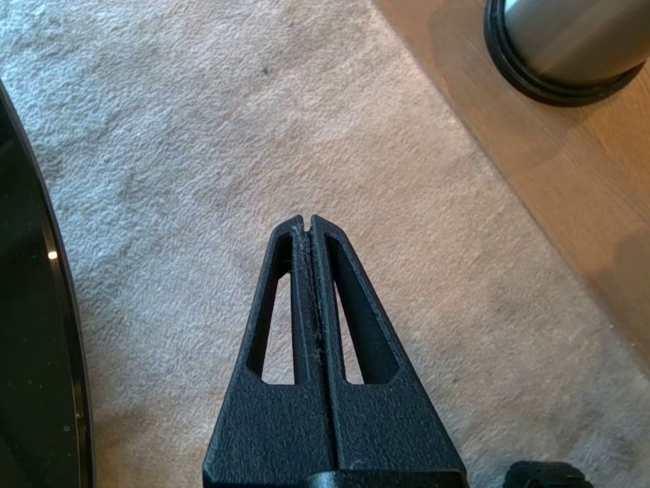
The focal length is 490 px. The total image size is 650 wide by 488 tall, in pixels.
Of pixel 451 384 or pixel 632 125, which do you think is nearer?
pixel 451 384

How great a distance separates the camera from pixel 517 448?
2.206 feet

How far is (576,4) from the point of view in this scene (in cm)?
60.9

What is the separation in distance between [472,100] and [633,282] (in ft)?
1.093

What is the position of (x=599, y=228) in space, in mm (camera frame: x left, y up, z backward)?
(-373, 20, -728)

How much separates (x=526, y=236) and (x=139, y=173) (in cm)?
53.7

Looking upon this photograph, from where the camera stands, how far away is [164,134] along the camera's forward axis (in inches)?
26.02

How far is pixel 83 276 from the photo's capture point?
617 millimetres

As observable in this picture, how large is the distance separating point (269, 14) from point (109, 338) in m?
0.502

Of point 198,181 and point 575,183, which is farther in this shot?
point 575,183

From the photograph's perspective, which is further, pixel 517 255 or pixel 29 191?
pixel 517 255

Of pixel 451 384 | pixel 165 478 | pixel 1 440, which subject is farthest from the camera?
pixel 451 384

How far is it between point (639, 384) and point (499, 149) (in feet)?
1.203

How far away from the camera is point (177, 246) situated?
0.645 m

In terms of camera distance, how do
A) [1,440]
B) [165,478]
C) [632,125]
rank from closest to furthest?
1. [1,440]
2. [165,478]
3. [632,125]

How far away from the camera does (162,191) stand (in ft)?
2.136

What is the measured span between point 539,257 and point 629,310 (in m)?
0.143

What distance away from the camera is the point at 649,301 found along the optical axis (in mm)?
725

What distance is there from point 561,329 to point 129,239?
0.596 metres

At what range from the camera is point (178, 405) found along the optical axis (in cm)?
61.8

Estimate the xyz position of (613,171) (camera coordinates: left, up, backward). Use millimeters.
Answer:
(-397, 101, -741)

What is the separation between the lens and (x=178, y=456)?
61.1 cm

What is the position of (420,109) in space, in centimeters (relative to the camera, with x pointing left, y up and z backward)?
(-13.0, 18.7, -71.3)
